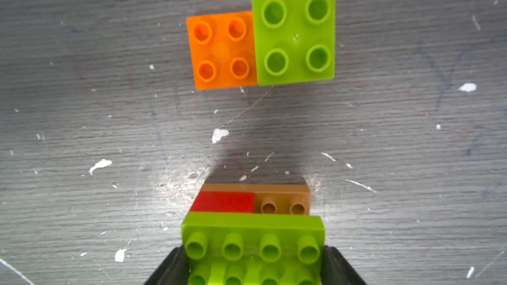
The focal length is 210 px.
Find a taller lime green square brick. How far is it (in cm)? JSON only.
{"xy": [294, 16], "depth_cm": 7.7}
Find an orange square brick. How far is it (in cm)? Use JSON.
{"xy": [222, 36], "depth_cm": 9.8}
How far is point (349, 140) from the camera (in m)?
0.119
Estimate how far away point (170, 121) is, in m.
0.120
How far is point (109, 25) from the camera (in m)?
0.109
